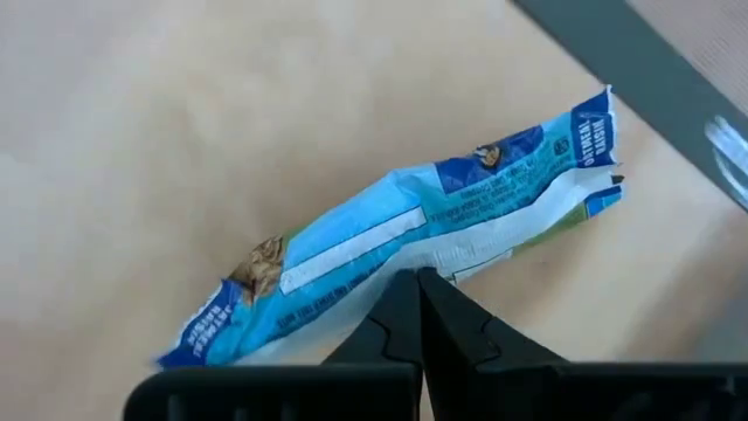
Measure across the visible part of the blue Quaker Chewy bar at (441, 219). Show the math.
True span ≈ 13.4 cm
Endpoints: (183, 328), (614, 147)
Span in the image = sqrt((614 - 183)^2 + (328 - 147)^2) = 467 px
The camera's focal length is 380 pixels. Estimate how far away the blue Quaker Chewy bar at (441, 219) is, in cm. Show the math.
Depth = focal length * true span / span in the image = 380 * 13.4 / 467 = 10.9 cm
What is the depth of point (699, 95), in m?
0.14
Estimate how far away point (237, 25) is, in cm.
11.2
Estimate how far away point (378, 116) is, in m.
0.12
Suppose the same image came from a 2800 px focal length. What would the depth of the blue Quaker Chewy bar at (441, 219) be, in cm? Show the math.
Depth = focal length * true span / span in the image = 2800 * 13.4 / 467 = 80.3 cm
